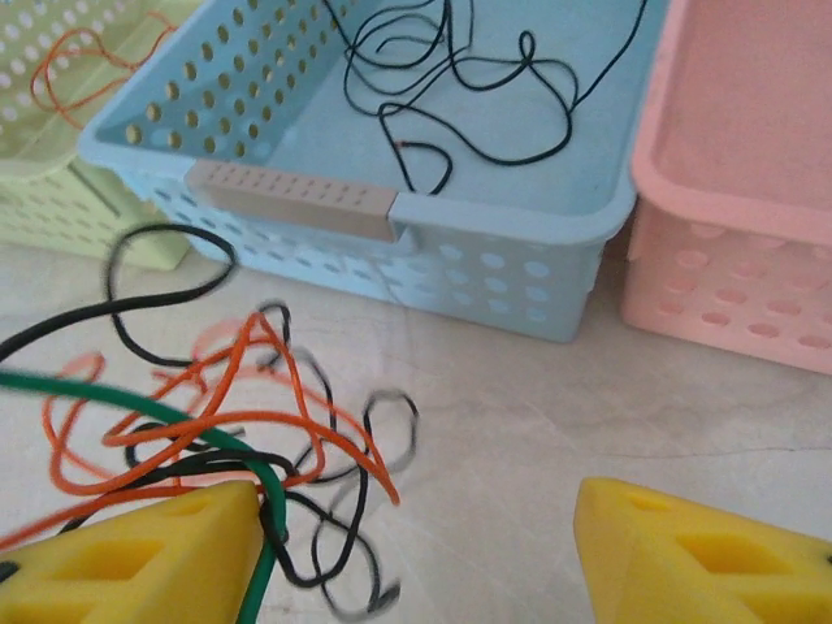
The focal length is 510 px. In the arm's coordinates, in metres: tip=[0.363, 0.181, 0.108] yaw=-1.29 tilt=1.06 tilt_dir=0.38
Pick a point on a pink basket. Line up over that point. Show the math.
Pink basket: at (729, 273)
Spot straight below the gripper: (467, 575)
Offset right in the image ≈ 0.088 m
Offset up in the image ≈ 0.069 m
Image right, in the arm's axes = (cos(yaw), sin(yaw)) = (cos(-1.29), sin(-1.29)) = (0.277, -0.961)
Image up, in the arm's axes = (-sin(yaw), cos(yaw)) = (0.961, 0.277)
Move = offset right · image right + offset up · image up = 0.088 · (0.277, -0.961) + 0.069 · (0.961, 0.277) = (0.091, -0.065) m
Target = tip + move = (0.363, 0.181) + (0.091, -0.065) = (0.454, 0.116) m
Length of the move = √(0.091² + (-0.065)²) = 0.112 m
Lined up before moving (within 0.02 m)? 0.112 ≥ 0.02, so no
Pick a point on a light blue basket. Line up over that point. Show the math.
Light blue basket: at (501, 252)
Spot straight below the gripper: (467, 575)
Offset right in the image ≈ 0.022 m
Offset up in the image ≈ 0.081 m
Image right, in the arm's axes = (cos(yaw), sin(yaw)) = (cos(-1.29), sin(-1.29)) = (0.277, -0.961)
Image up, in the arm's axes = (-sin(yaw), cos(yaw)) = (0.961, 0.277)
Move = offset right · image right + offset up · image up = 0.022 · (0.277, -0.961) + 0.081 · (0.961, 0.277) = (0.084, 0.001) m
Target = tip + move = (0.363, 0.181) + (0.084, 0.001) = (0.447, 0.182) m
Length of the move = √(0.084² + 0.001²) = 0.084 m
Lined up before moving (within 0.02 m)? 0.084 ≥ 0.02, so no
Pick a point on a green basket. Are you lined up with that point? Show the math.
Green basket: at (65, 204)
Spot straight below the gripper: (467, 575)
Offset right in the image ≈ -0.168 m
Offset up in the image ≈ 0.149 m
Image right, in the arm's axes = (cos(yaw), sin(yaw)) = (cos(-1.29), sin(-1.29)) = (0.277, -0.961)
Image up, in the arm's axes = (-sin(yaw), cos(yaw)) = (0.961, 0.277)
Move = offset right · image right + offset up · image up = -0.168 · (0.277, -0.961) + 0.149 · (0.961, 0.277) = (0.097, 0.203) m
Target = tip + move = (0.363, 0.181) + (0.097, 0.203) = (0.460, 0.384) m
Length of the move = √(0.097² + 0.203²) = 0.225 m
Lined up (within 0.02 m)? 0.225 ≥ 0.02, so no
